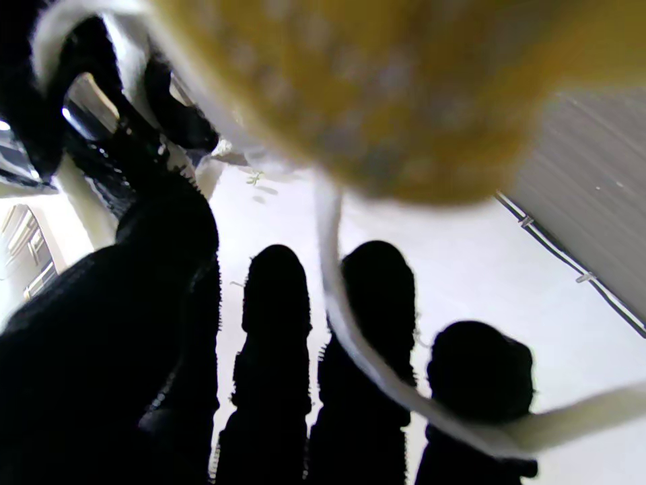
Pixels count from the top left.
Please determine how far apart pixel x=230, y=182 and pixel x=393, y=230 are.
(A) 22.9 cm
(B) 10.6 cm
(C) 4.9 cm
(A) 22.9 cm
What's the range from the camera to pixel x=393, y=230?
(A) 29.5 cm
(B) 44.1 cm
(B) 44.1 cm
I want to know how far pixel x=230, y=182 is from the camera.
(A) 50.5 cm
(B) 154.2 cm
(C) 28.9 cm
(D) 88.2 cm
(A) 50.5 cm
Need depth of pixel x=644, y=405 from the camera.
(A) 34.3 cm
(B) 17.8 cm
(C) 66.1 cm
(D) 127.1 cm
(A) 34.3 cm
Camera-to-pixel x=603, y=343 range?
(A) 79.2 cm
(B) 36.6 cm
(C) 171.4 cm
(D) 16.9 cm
(B) 36.6 cm
